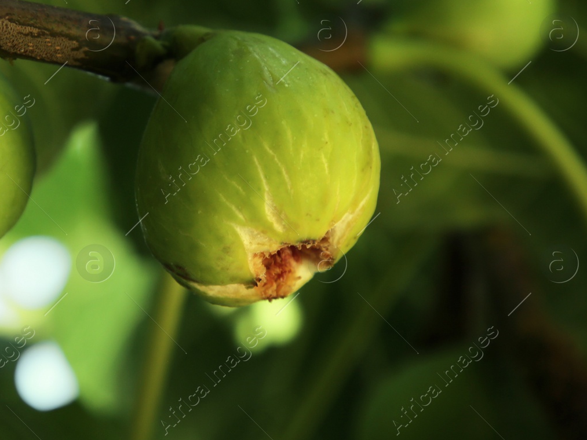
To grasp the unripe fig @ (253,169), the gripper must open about 1.6 inches.
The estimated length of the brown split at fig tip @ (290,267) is 0.6 inches.
